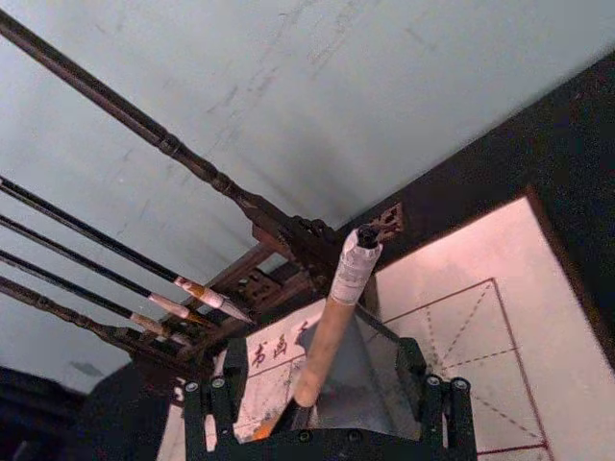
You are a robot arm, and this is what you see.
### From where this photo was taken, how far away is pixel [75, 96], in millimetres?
Pixel [75, 96] sits about 344 millimetres away.

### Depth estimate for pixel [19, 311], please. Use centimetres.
65.3 centimetres.

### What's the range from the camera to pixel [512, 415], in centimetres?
19.7 centimetres or so.

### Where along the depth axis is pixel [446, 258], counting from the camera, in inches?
Pixel [446, 258] sits about 11.3 inches away.

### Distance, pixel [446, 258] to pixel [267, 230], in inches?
Roughly 5.4 inches in a straight line.

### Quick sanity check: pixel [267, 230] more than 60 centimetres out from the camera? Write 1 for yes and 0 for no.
0

